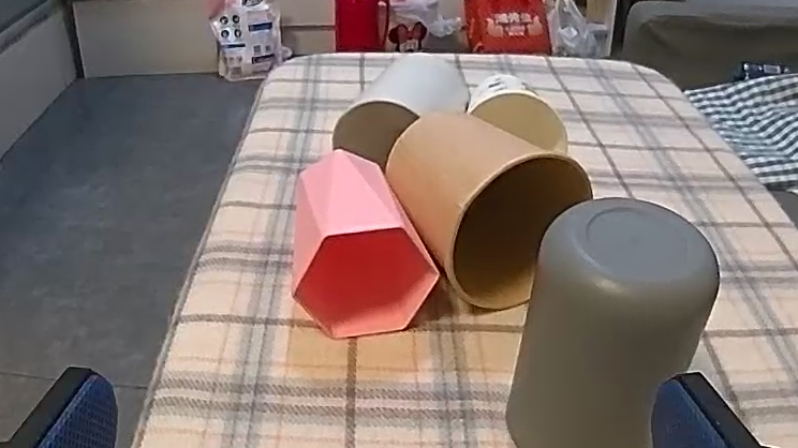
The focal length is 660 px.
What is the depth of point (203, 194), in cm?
140.1
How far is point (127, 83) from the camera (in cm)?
194.9
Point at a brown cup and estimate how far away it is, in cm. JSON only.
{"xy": [481, 241], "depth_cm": 38.4}
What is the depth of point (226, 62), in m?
1.913
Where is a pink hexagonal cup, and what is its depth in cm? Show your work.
Pixel: (361, 260)
Opposite edges: (291, 283), (407, 218)
Size in pixels = sqrt((407 - 291)^2 + (283 - 218)^2) = 133 px
Physical size ≈ 6.1 cm
Distance from the camera = focal length * physical size / size in pixels = 660 * 6.1 / 133 = 30.3 cm
